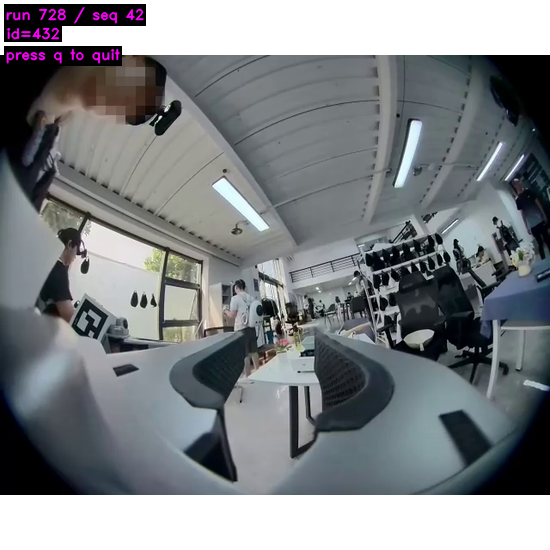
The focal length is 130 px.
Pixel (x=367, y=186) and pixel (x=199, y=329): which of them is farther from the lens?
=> pixel (x=199, y=329)
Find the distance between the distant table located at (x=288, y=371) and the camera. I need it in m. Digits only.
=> 0.60
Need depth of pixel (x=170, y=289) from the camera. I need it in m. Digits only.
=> 2.33
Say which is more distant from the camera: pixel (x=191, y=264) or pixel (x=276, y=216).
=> pixel (x=191, y=264)
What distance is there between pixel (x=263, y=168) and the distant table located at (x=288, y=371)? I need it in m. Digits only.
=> 2.15
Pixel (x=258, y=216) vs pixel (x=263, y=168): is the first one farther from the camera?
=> yes
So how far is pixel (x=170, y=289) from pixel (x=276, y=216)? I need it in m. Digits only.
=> 2.63
